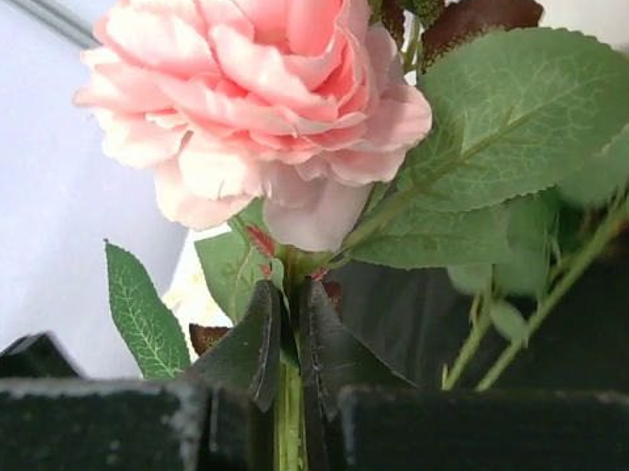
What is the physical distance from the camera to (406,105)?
4.15 inches

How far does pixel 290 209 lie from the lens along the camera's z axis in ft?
0.365

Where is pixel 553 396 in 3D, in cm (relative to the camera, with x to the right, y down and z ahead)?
(1.6, 1.1, 3.5)

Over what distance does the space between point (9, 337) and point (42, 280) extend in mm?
91

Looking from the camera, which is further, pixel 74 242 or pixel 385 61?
pixel 74 242

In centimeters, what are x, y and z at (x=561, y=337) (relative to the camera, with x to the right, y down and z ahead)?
(16.8, 7.0, 35.3)

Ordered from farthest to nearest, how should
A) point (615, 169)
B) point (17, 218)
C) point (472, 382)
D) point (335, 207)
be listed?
point (17, 218), point (472, 382), point (615, 169), point (335, 207)

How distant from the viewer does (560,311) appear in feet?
1.182

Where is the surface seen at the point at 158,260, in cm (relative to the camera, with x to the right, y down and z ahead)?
(-26.5, 4.2, 86.2)

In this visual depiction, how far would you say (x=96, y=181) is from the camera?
80.7cm

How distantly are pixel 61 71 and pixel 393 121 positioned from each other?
83.2cm

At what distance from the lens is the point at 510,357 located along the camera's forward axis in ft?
1.201

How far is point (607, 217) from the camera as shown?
1.119 feet

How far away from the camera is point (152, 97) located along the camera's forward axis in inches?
3.86

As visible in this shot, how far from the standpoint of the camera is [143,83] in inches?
3.83

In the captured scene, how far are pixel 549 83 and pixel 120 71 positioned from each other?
9.5cm

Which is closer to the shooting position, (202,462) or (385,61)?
(202,462)

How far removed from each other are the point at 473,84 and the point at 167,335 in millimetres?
118

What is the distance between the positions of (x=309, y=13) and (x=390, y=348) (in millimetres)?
389

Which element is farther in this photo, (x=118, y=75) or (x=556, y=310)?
(x=556, y=310)

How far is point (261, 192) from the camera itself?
0.103 meters

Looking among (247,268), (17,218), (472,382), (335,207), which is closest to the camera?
(335,207)

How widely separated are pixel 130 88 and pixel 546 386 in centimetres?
33.8
